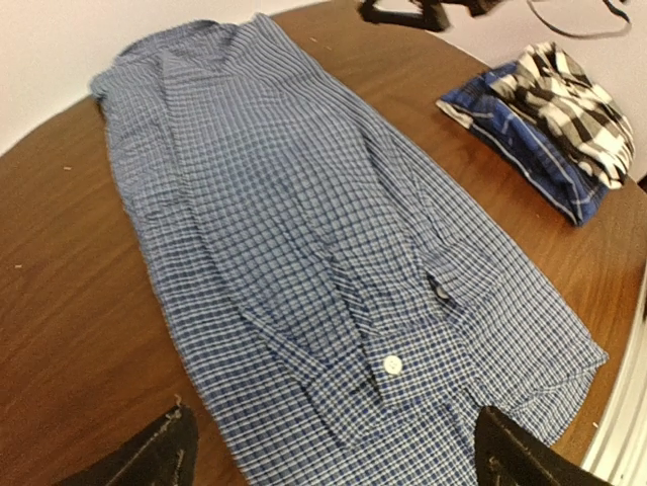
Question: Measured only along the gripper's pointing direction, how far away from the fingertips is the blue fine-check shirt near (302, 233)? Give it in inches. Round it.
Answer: Around 7 inches to go.

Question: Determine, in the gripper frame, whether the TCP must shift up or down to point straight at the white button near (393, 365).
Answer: It's down.

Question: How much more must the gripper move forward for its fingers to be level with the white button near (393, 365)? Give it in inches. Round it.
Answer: Approx. 4 inches.

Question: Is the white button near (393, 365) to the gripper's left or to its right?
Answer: That's right.

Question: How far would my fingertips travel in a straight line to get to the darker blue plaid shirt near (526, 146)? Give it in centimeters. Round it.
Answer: 37 centimeters in a straight line.

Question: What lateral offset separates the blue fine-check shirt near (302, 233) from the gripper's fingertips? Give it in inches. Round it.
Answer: About 1 inch left, I think.

